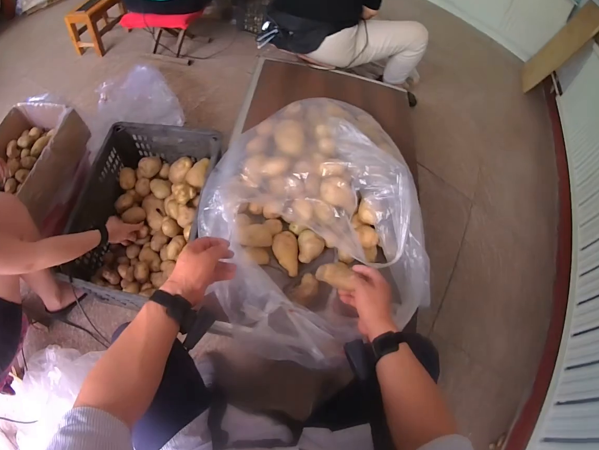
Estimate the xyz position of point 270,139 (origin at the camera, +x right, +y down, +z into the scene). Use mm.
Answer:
(-71, -219, 807)

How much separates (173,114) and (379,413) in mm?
1111

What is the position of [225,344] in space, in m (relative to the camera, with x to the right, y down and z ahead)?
(-0.212, 0.357, 0.891)

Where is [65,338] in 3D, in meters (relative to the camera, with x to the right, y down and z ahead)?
(-0.727, 0.368, 0.775)

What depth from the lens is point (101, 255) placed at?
2.686ft

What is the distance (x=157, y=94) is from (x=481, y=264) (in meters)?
1.450

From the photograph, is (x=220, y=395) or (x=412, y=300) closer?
(x=220, y=395)

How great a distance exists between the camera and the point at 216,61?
1.380 m

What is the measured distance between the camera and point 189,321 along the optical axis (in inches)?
18.02

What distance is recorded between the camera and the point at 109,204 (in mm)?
831

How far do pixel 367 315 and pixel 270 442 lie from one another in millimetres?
266

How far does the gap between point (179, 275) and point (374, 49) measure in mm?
1092

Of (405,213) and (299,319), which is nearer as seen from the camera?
(299,319)

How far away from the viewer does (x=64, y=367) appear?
0.584 metres

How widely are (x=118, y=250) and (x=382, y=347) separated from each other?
0.789 metres

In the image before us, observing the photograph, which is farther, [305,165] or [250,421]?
[305,165]

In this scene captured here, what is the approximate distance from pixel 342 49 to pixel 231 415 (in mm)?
1185

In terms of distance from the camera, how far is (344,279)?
0.608m

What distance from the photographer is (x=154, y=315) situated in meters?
0.400

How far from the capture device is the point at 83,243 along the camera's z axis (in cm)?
62.6

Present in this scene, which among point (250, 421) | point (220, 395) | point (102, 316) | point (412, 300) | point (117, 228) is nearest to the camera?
point (250, 421)

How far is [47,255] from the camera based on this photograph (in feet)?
1.761

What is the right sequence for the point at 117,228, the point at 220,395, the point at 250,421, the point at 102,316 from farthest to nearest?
1. the point at 102,316
2. the point at 117,228
3. the point at 220,395
4. the point at 250,421
